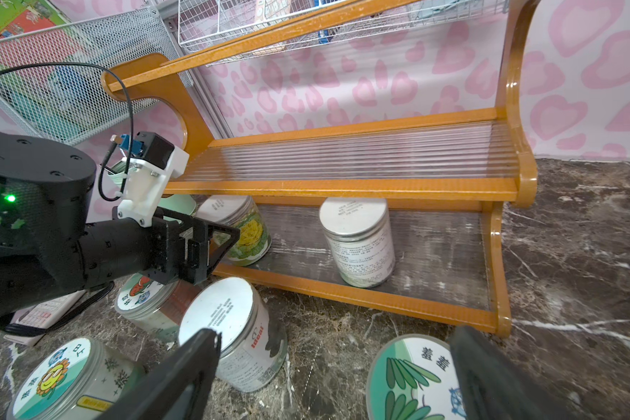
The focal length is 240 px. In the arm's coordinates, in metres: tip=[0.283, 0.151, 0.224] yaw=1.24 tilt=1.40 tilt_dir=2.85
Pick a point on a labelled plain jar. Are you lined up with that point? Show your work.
Labelled plain jar: pixel (354, 219)
Spot straight below the gripper: below the image
Error right in the image ≈ 0.004 m
Error up in the image ≈ 0.171 m
Image right, in the arm's axes = (cos(yaw), sin(yaw)) = (cos(1.24), sin(1.24)) = (0.325, 0.946)
Image up, in the arm's axes = (-sin(yaw), cos(yaw)) = (-0.946, 0.325)
Move = error right * image right + error up * image up = 0.004 * (0.325, 0.946) + 0.171 * (-0.946, 0.325) = (-0.160, 0.059) m
Goal = tip + move = (0.283, 0.151) + (-0.160, 0.059) = (0.123, 0.210) m
Distance to move = sqrt((-0.160)^2 + 0.059^2) = 0.171 m
Lined up (within 0.02 m)? 0.171 >= 0.02, so no
